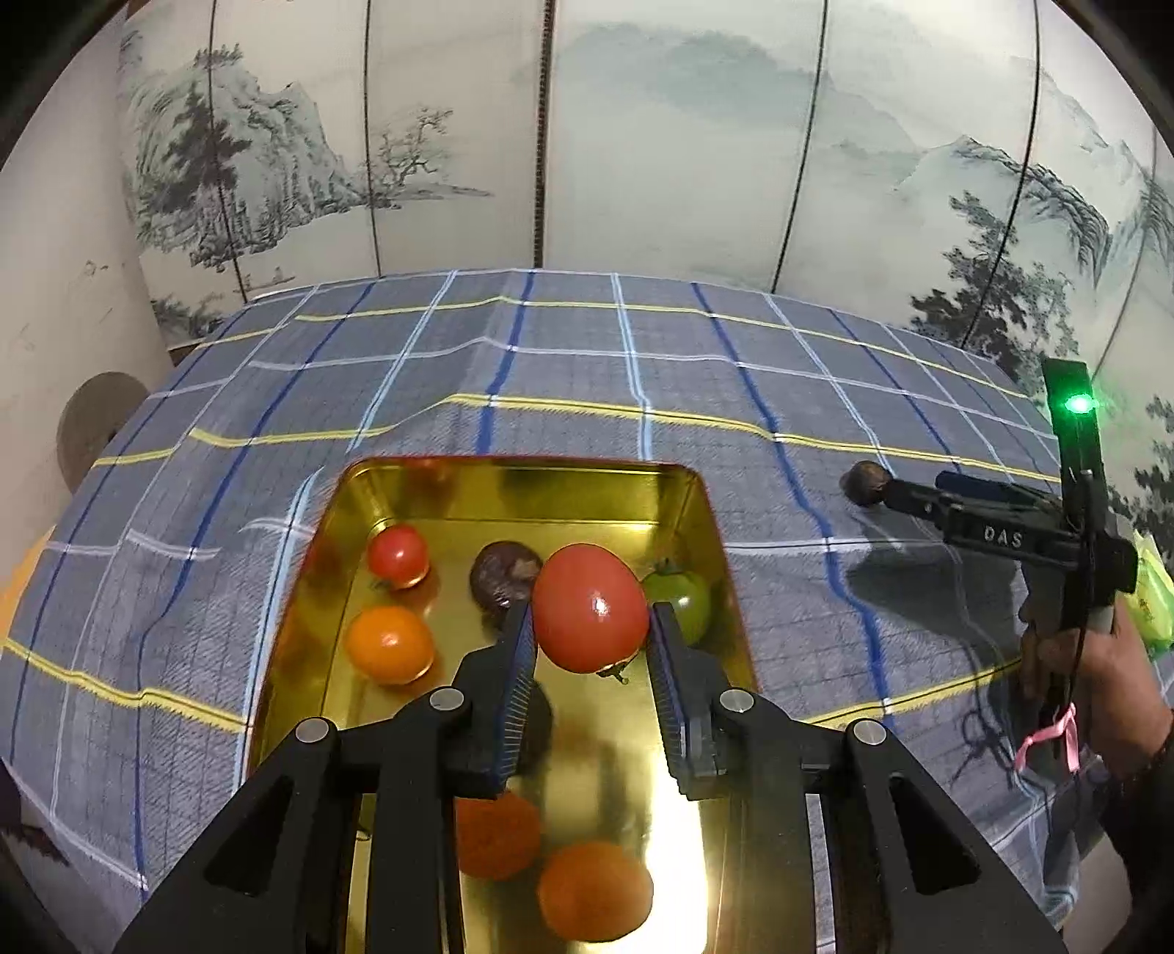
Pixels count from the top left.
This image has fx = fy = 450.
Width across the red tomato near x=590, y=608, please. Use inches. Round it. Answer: about 1 inch
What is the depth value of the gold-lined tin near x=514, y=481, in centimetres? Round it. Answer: about 22 centimetres
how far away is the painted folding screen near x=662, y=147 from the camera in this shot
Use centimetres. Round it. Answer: about 63 centimetres
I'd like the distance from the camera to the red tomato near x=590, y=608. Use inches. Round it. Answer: about 4 inches
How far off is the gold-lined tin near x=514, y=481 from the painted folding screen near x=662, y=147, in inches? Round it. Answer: about 30 inches
